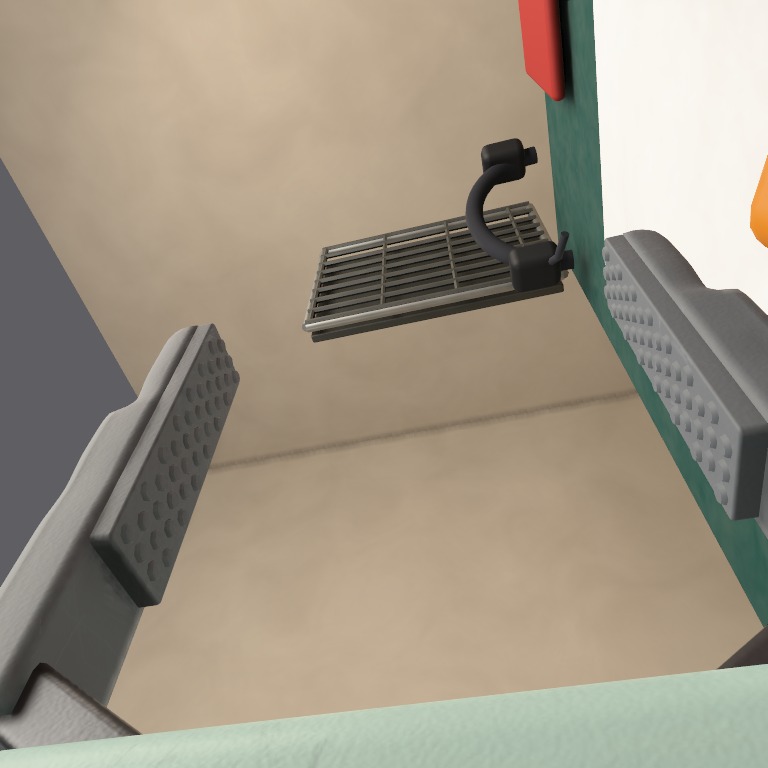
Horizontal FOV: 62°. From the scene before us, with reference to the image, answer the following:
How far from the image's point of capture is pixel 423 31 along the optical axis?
2.214 metres

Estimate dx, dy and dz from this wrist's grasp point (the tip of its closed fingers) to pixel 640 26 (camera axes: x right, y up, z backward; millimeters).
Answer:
(187, 253, -342)

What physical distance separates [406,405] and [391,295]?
1914mm

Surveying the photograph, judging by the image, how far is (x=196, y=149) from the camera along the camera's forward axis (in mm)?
2455

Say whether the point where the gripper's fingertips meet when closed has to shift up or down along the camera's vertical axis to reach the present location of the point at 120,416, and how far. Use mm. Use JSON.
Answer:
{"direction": "down", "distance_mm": 20}

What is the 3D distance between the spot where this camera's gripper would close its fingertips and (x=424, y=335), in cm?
279.5

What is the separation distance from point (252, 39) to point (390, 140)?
1.955ft

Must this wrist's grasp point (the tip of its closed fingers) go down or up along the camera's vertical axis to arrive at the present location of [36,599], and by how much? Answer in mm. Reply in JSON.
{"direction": "down", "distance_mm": 41}

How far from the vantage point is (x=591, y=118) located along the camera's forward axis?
756 mm

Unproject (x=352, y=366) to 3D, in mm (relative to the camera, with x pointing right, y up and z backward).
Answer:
(-150, 83, -3019)

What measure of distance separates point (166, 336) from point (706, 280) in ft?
9.153

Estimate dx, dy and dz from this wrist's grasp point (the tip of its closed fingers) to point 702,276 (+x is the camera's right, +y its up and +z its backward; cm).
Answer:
(22.0, 6.1, -31.4)

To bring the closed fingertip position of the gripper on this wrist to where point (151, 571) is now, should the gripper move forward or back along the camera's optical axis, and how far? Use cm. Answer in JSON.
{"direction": "back", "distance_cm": 4.0}

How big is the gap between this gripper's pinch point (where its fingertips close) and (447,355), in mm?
2859

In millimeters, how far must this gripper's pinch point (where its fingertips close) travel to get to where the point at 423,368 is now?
2892

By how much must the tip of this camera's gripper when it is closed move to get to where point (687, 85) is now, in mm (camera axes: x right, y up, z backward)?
(192, 179, -277)

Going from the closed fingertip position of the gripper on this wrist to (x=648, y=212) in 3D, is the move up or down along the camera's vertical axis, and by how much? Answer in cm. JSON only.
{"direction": "up", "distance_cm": 13.2}

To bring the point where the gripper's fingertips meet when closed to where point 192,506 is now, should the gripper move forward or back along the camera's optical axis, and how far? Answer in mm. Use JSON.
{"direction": "back", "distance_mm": 23}

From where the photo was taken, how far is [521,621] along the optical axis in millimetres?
2245

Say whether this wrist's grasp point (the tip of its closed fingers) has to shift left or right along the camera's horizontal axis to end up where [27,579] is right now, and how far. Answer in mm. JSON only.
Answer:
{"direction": "left", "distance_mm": 51}
